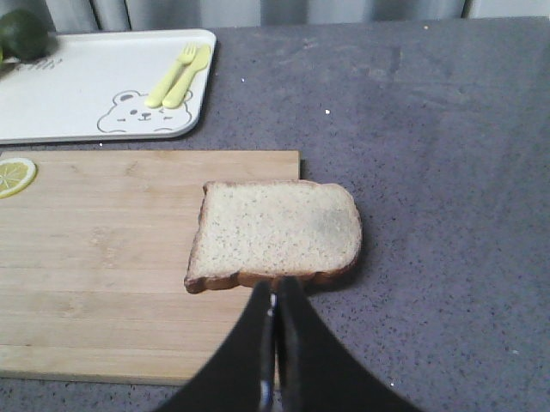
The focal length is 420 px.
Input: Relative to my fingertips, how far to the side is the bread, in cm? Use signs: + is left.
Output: +0.5
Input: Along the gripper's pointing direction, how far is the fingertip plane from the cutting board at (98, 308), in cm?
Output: 17.6
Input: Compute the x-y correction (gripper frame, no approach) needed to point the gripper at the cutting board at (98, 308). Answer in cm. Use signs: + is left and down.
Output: +13.7, +12.4
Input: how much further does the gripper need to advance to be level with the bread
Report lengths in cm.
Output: 22.0
